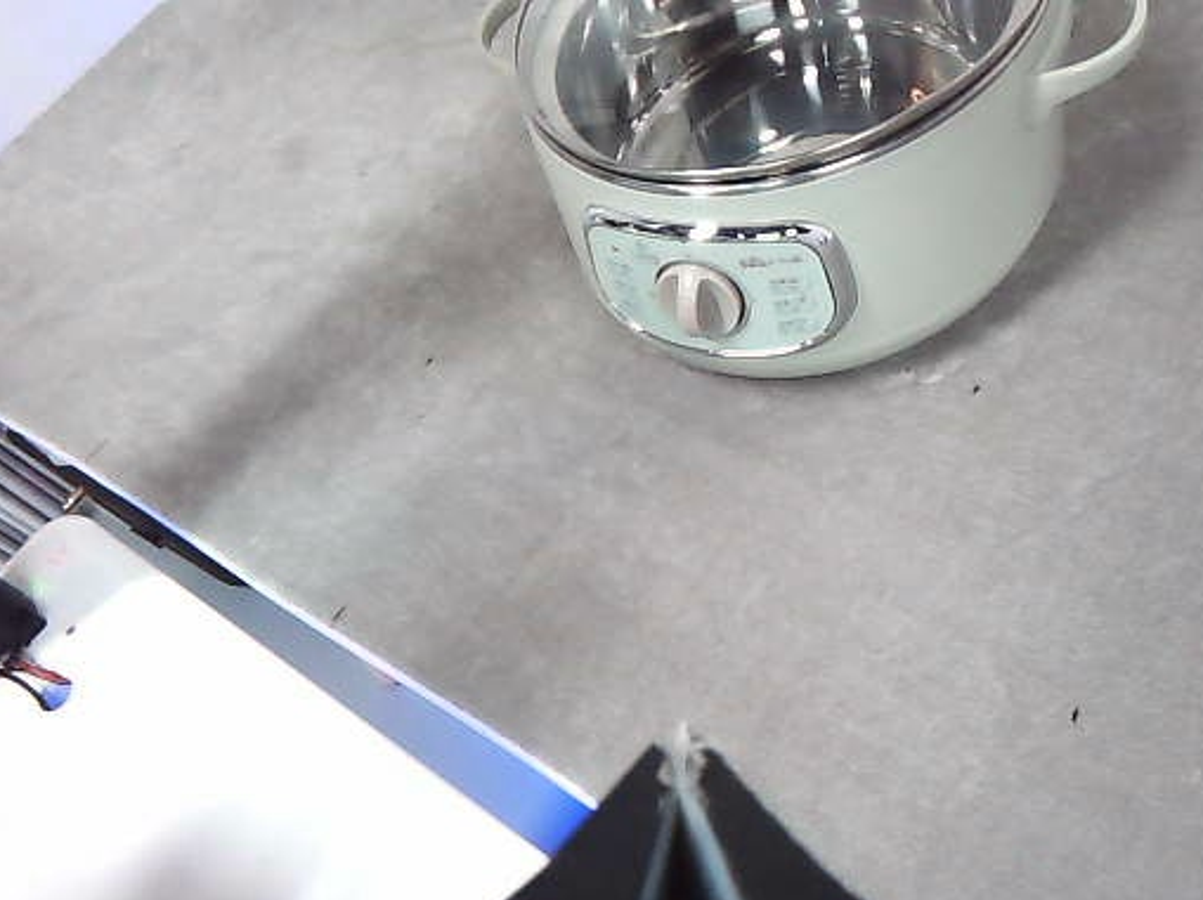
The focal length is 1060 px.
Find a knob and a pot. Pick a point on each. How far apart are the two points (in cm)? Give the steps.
Knob: at (700, 296), depth ≈ 44.0 cm
Pot: at (795, 183), depth ≈ 40.3 cm
Gap across the image ≈ 4.8 cm
Depth gap = 44.0 - 40.3 = 3.7 cm
Straight-line distance = sqrt(gap across the image^2 + depth gap^2) = sqrt(4.8^2 + 3.7^2) = 6.1 cm
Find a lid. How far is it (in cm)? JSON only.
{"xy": [653, 88], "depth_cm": 52.3}
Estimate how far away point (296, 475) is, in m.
0.572
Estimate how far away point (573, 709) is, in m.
0.468
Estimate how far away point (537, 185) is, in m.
0.635
